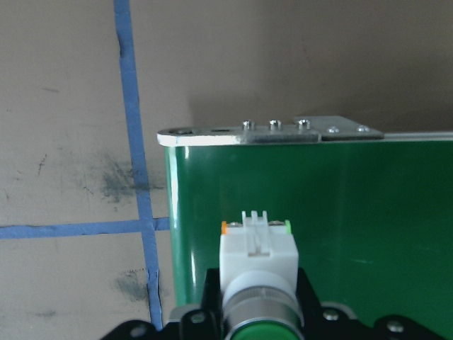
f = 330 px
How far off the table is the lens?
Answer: About 23 centimeters.
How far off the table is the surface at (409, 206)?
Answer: About 7 centimeters.
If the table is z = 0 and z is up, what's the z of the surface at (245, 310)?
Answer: About 14 centimeters.
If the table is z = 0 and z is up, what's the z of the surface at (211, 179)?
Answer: About 7 centimeters.
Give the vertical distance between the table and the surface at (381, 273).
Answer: About 7 centimeters.
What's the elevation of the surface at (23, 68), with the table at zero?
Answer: About 0 centimeters.
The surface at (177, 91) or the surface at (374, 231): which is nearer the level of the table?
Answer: The surface at (177, 91).
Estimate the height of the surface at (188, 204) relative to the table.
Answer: About 7 centimeters.
